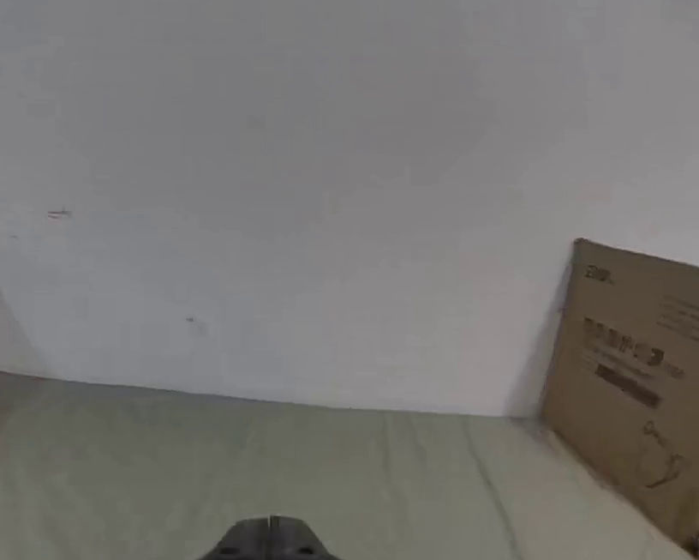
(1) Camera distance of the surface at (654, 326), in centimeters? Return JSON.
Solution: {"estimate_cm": 92.0}
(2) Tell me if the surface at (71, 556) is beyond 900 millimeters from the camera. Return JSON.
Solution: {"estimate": false}
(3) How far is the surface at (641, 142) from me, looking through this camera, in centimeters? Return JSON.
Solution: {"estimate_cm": 121.0}
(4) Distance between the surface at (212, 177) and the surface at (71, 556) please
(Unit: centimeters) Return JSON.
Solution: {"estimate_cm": 77.7}
